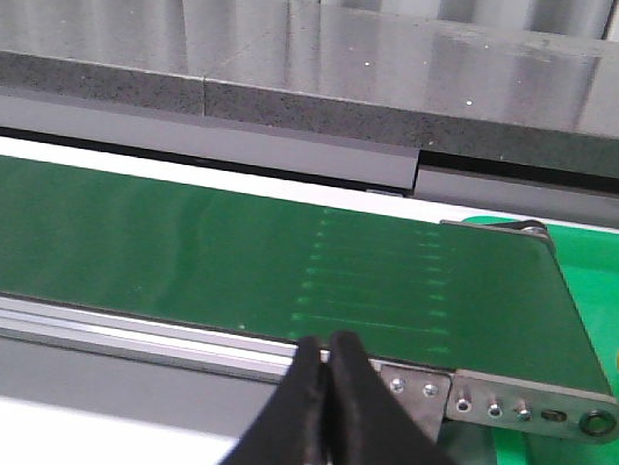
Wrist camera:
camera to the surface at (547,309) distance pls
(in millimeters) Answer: 318 millimeters.
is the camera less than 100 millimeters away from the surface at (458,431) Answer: No.
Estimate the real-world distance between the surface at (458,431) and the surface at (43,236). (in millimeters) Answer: 256 millimeters.
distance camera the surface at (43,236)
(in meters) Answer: 0.335 meters.
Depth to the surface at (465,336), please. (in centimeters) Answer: 29.0 centimeters.
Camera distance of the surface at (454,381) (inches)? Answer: 10.4 inches.
